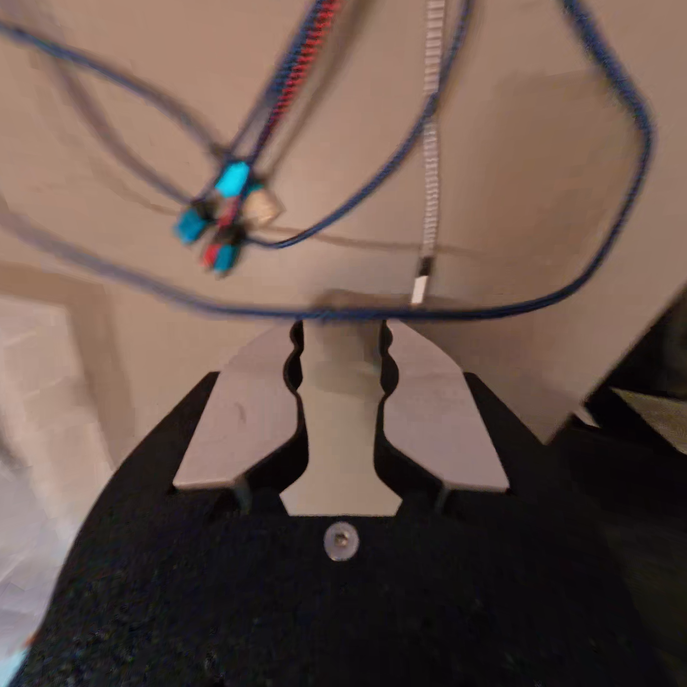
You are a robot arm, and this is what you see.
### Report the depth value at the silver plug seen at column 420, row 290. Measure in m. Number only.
0.147

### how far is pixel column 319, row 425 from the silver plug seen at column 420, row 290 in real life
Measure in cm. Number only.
11.4

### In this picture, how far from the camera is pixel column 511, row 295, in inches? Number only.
5.7

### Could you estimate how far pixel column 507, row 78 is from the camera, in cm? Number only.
10.8

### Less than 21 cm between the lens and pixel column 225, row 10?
yes

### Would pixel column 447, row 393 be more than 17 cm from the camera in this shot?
no

